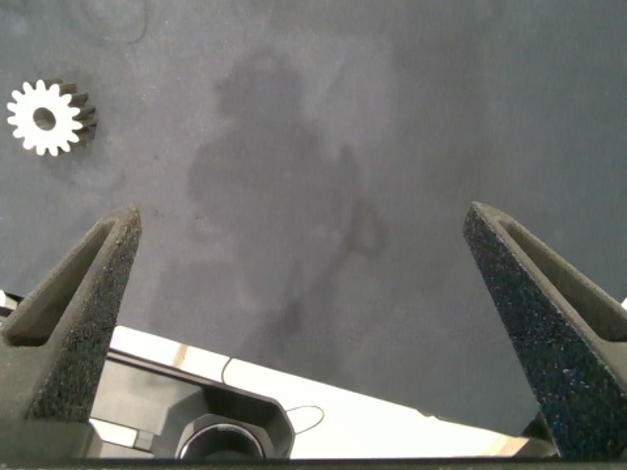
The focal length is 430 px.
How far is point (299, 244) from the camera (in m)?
0.351
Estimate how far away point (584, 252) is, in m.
0.352
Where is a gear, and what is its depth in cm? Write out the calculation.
Position in the image: (53, 119)
Edges: (52, 80), (52, 153)
Size in the image = 153 − 80 = 73 px
Real size ≈ 4.8 cm
Depth = focal length × real size / size in the image = 430 × 4.8 / 73 = 28.3 cm
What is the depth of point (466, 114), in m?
0.312
